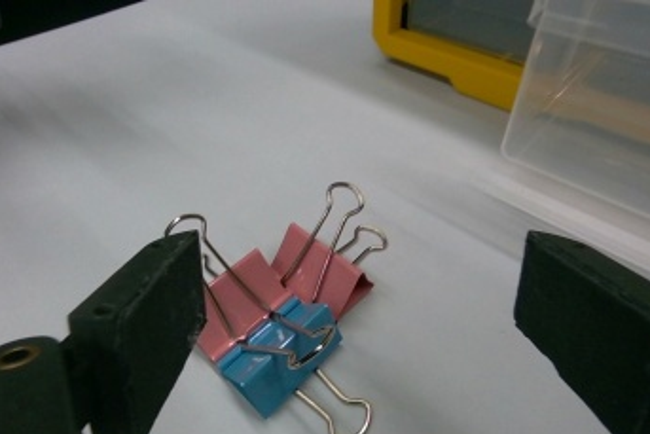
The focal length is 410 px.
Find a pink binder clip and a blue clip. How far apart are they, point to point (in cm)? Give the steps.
Pink binder clip: at (325, 279), depth: about 17.1 cm
Blue clip: at (270, 364), depth: about 14.8 cm
Difference across the image: about 3.4 cm
Depth difference = 17.1 - 14.8 = 2.3 cm
Straight-line distance = sqrt(difference across the image^2 + depth difference^2) = sqrt(3.4^2 + 2.3^2) = 4.1 cm
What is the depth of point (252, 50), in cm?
35.0
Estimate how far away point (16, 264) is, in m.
0.202
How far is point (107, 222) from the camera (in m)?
0.220
